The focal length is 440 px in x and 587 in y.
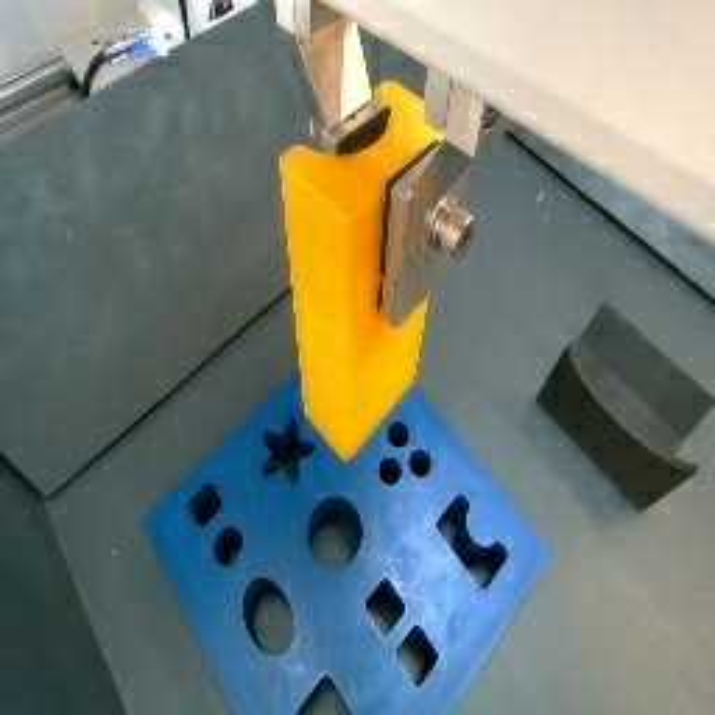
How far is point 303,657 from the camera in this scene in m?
0.304

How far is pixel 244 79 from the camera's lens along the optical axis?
1.517 ft

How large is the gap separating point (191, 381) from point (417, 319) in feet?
1.109

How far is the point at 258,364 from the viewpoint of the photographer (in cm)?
45.7

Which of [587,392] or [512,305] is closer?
[587,392]

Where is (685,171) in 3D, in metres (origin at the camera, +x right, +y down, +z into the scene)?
(0.044, -0.018, 0.056)

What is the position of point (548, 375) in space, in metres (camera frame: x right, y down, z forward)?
(0.190, 0.011, 0.414)

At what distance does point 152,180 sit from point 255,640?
12.63 inches

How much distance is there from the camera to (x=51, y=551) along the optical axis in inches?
14.43

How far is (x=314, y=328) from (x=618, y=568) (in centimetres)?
36.6

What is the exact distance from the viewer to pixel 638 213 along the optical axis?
528mm

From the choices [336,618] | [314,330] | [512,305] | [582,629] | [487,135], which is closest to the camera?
[487,135]

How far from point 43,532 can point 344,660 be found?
0.273 m

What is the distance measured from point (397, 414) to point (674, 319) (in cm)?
34.5

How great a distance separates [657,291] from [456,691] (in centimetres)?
41.7

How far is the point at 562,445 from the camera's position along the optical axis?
423 millimetres

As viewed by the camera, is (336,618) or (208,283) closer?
(336,618)

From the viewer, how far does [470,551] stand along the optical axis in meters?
0.354

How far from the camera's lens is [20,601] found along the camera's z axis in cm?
30.9

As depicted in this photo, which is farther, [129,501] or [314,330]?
[129,501]

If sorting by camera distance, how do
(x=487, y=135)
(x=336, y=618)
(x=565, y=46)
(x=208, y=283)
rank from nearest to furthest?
1. (x=565, y=46)
2. (x=487, y=135)
3. (x=336, y=618)
4. (x=208, y=283)

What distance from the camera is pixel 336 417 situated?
173mm

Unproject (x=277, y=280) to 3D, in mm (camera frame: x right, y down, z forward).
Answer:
(-78, -66, 482)
